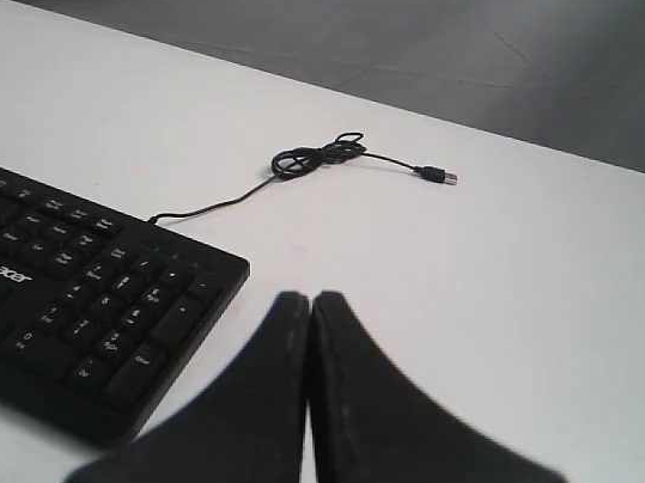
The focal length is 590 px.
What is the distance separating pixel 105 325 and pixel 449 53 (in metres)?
0.845

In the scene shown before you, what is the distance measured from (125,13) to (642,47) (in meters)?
0.904

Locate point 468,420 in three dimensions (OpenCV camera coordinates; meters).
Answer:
(0.079, 0.096, 0.332)

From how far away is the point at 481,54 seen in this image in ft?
3.232

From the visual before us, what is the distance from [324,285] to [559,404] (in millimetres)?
154

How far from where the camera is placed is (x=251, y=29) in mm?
1057

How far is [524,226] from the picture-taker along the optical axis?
1.649ft

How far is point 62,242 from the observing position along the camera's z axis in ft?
1.143

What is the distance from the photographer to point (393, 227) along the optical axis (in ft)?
1.529

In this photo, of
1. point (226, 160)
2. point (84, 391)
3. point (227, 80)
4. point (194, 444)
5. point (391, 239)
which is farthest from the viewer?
point (227, 80)

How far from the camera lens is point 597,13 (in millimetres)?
909

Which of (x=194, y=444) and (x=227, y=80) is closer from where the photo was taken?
(x=194, y=444)

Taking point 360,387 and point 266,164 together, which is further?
point 266,164

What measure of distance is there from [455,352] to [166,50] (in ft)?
1.615

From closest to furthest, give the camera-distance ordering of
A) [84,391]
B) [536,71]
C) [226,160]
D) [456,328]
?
[84,391]
[456,328]
[226,160]
[536,71]

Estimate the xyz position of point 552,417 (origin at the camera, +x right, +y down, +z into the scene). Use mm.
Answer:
(128, 98, 345)

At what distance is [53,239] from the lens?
34.9cm

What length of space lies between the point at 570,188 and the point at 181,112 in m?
0.379

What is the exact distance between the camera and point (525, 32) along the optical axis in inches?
37.41

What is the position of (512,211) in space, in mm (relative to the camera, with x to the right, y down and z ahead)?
(165, -27, 521)

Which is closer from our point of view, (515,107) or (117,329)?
(117,329)

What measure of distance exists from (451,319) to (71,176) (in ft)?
0.972

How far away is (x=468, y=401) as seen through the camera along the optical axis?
343 millimetres
